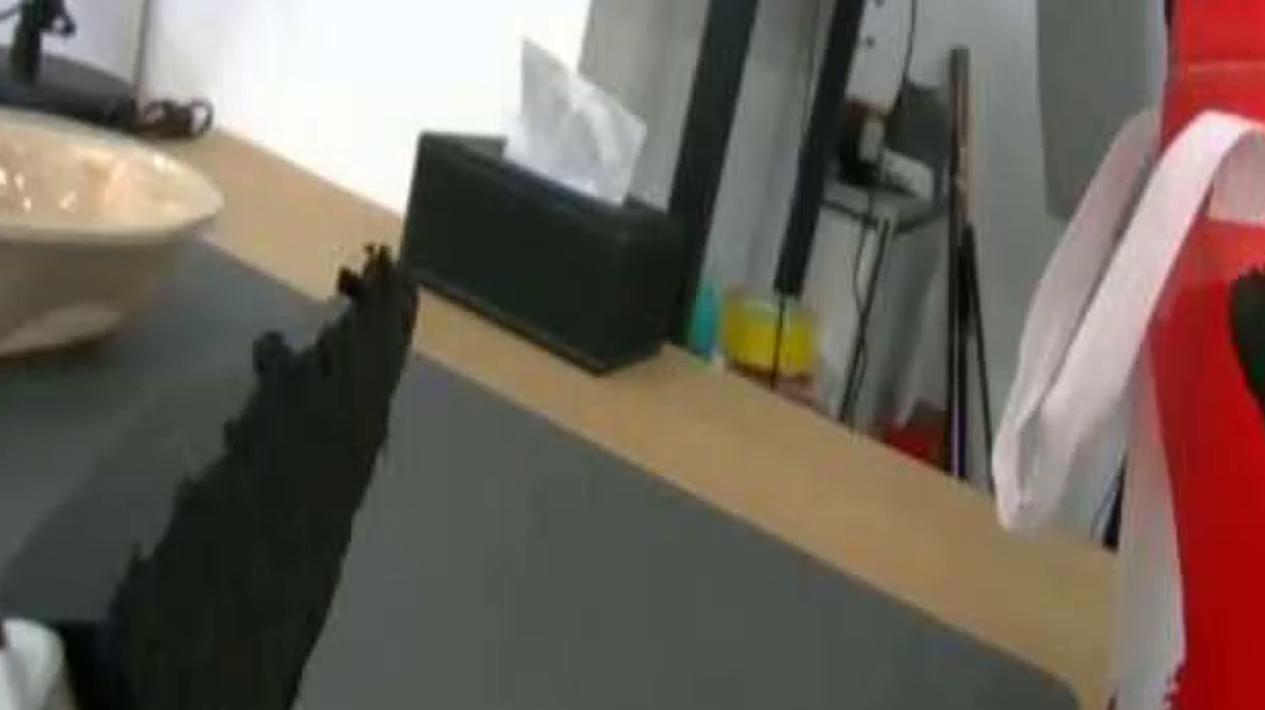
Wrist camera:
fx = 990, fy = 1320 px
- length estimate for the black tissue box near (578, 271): 23.6 cm
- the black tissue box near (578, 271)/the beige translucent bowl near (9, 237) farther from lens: The black tissue box
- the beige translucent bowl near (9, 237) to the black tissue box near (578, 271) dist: 37.8 cm
